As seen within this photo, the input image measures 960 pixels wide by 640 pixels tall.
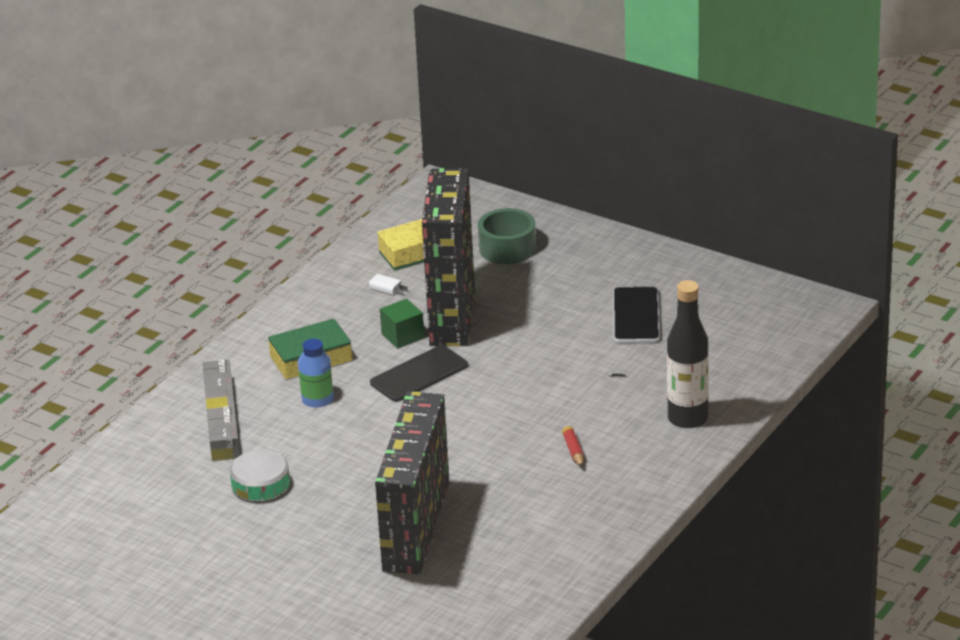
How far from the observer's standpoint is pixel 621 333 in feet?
14.296

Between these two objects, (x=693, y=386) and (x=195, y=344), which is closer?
(x=693, y=386)

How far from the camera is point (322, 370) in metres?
4.210

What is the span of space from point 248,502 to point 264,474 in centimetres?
4.7

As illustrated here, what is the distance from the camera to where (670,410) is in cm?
416.3

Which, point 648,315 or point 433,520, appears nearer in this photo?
point 433,520

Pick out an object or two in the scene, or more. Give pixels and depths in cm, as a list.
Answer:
- box (448, 256): 426.8 cm

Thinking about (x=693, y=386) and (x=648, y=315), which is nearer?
(x=693, y=386)

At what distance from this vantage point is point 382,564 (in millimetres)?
3911

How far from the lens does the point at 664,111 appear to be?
4464 millimetres

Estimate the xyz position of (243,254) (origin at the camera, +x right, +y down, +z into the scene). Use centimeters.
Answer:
(-52.7, -14.6, 631.8)

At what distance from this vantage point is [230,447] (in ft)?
13.564

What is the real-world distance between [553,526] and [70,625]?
26.94 inches

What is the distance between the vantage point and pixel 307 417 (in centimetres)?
422.4

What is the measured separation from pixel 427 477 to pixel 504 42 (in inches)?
37.36

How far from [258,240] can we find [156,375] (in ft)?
1.783

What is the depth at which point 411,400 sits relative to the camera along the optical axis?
398.2 centimetres

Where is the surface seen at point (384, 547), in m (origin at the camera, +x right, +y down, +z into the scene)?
(-0.131, 0.312, 3.893)
